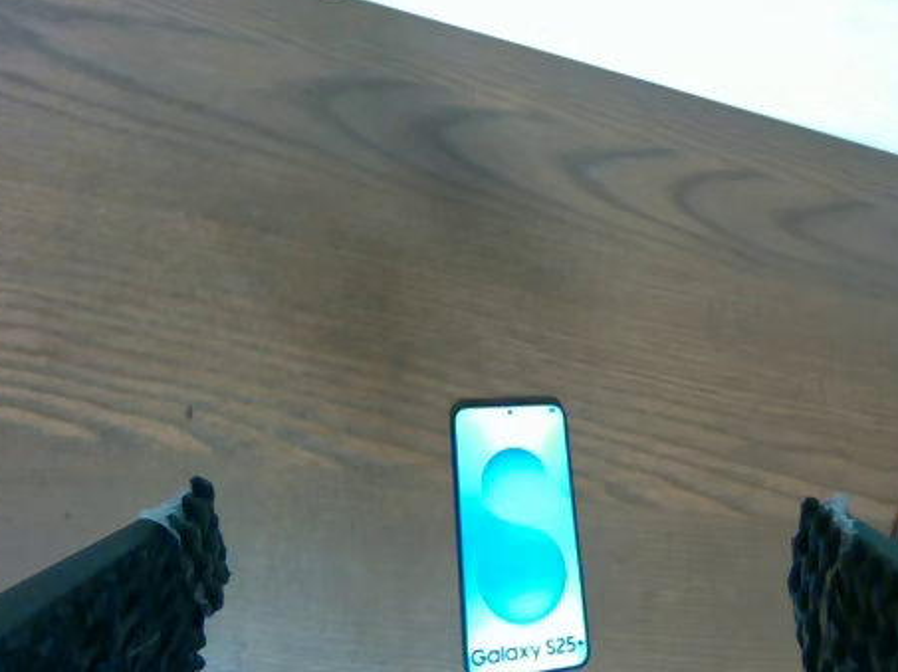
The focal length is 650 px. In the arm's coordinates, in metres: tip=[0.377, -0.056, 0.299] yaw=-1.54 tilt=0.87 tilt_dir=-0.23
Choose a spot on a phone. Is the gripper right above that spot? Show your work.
Phone: pixel (524, 619)
Going straight down, the gripper lands at: (354, 561)
Gap right in the picture: about 0.100 m
Gap up in the picture: about -0.030 m
Picture right, in the arm's axes = (cos(yaw), sin(yaw)) = (cos(-1.54), sin(-1.54)) = (0.031, -1.000)
Picture up, in the arm's axes = (-sin(yaw), cos(yaw)) = (1.000, 0.031)
Move = gap right * picture right + gap up * picture up = 0.100 * (0.031, -1.000) + (-0.030) * (1.000, 0.031) = (-0.027, -0.101) m
New position = tip + move = (0.377, -0.056) + (-0.027, -0.101) = (0.350, -0.157) m
Distance to move = sqrt((-0.027)^2 + (-0.101)^2) = 0.105 m
Lined up (within 0.02 m)? 0.105 >= 0.02, so no
